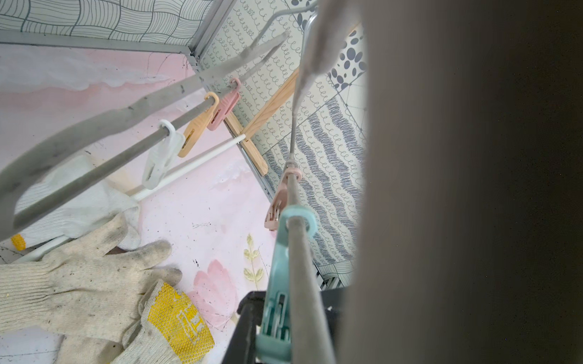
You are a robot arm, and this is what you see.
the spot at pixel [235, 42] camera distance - 61 cm.
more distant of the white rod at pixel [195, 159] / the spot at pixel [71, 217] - The white rod at pixel [195, 159].
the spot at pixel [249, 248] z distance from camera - 52 cm.
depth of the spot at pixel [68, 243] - 28 cm.
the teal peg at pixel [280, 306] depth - 8 cm.
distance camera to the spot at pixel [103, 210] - 31 cm.
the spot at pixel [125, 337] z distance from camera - 29 cm.
